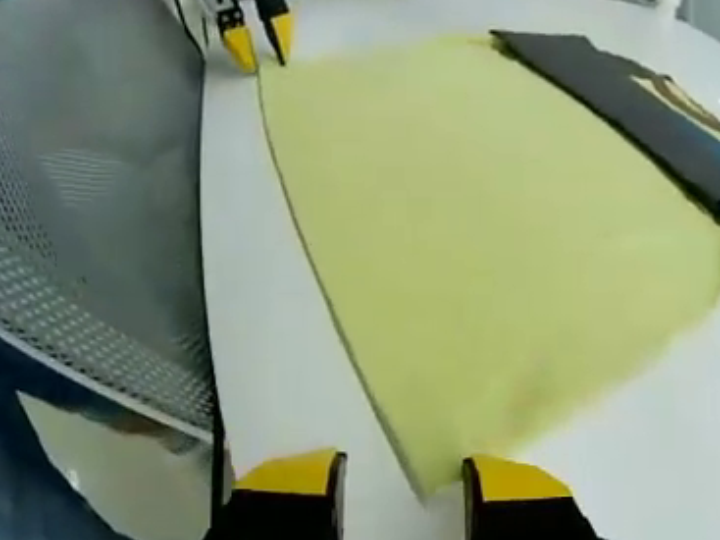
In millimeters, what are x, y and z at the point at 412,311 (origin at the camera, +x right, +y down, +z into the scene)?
(21, 16, 165)

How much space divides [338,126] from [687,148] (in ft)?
0.883

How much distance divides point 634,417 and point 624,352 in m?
0.029

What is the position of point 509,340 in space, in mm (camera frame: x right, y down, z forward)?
(57, 28, 153)

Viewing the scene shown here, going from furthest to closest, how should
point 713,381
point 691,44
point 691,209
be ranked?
1. point 691,44
2. point 691,209
3. point 713,381

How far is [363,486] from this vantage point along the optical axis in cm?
12.0

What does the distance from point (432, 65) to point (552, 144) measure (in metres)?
0.148

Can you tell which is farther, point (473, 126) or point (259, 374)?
point (473, 126)

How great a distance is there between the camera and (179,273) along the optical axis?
189mm

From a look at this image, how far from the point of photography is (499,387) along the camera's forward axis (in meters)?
0.140

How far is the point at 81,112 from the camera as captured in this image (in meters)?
0.164

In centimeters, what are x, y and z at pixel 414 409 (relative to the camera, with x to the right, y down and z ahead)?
(1.8, 4.8, 13.7)

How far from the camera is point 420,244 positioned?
0.618 feet

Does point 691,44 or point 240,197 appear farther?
point 691,44

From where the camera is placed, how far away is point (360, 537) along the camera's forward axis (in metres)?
0.109

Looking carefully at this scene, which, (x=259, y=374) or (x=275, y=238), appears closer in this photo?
(x=259, y=374)

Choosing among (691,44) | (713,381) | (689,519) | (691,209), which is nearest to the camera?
(689,519)

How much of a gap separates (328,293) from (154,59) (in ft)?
0.877

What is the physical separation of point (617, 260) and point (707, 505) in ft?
0.409

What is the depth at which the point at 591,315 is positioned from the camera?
15.7 cm

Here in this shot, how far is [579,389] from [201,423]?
0.143 meters

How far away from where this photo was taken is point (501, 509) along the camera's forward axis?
0.247 feet

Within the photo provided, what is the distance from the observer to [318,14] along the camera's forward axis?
19.07 inches
